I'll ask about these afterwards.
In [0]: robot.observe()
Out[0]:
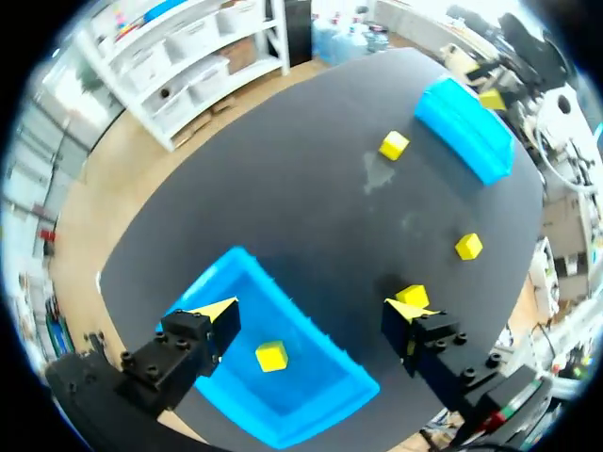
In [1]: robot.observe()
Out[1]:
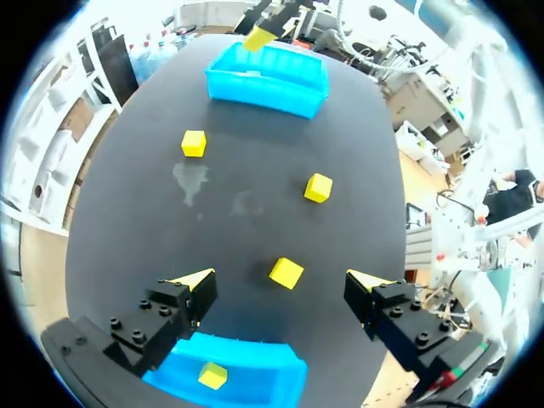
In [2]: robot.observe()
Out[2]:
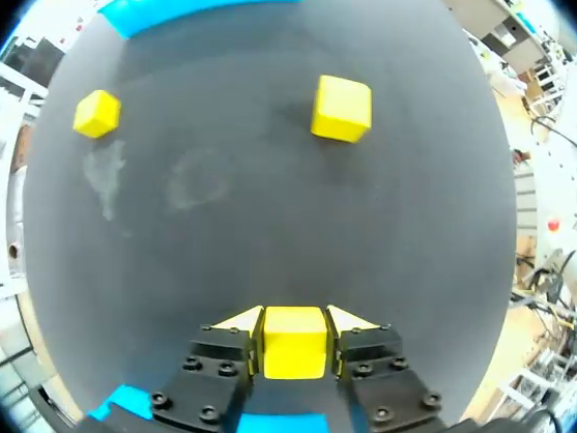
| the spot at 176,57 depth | 141 mm |
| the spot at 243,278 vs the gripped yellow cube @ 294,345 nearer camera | The gripped yellow cube @ 294,345 |
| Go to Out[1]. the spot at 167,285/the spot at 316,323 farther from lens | The spot at 316,323 |
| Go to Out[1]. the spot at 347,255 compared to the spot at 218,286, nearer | The spot at 218,286 |
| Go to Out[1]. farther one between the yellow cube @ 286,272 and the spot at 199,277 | The yellow cube @ 286,272 |
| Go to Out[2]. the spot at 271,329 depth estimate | 94 mm |
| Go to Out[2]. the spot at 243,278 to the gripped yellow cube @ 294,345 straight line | 60 mm |
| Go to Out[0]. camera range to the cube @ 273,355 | 200 mm |
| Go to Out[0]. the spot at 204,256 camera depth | 256 mm |
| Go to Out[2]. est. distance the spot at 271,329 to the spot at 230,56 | 198 mm |
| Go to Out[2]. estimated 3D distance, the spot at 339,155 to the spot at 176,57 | 173 mm |
